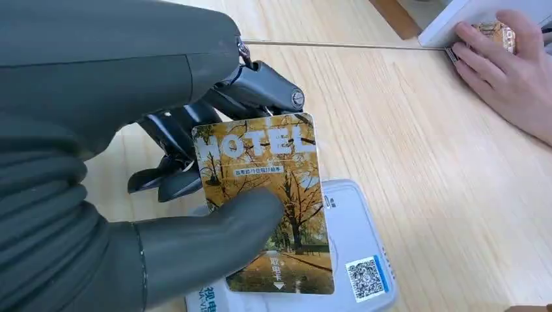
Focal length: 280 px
### Report the depth value at point <532, 88>. Answer in a sentence.
The estimated depth of point <532, 88> from the camera is 0.322 m.

### Estimate the real-world distance between point <539, 95> and point <467, 47>. Answer in a sentence.
The 3D distance between point <539, 95> and point <467, 47> comes to 0.098 m.

### Pick the farther one: point <451, 39> or point <539, 95>. Answer in a sentence.
From the camera's viewpoint, the farther of point <451, 39> and point <539, 95> is point <451, 39>.

### How far does point <489, 67> lie from the point of view of this shot? Answer in a sentence.
In this image, the depth of point <489, 67> is roughly 0.337 m.

### the depth at point <536, 98>? Answer in a sentence.
The estimated depth of point <536, 98> from the camera is 0.325 m.

### Point <489, 81> — depth? Answer in a sentence.
The camera depth at point <489, 81> is 0.343 m.

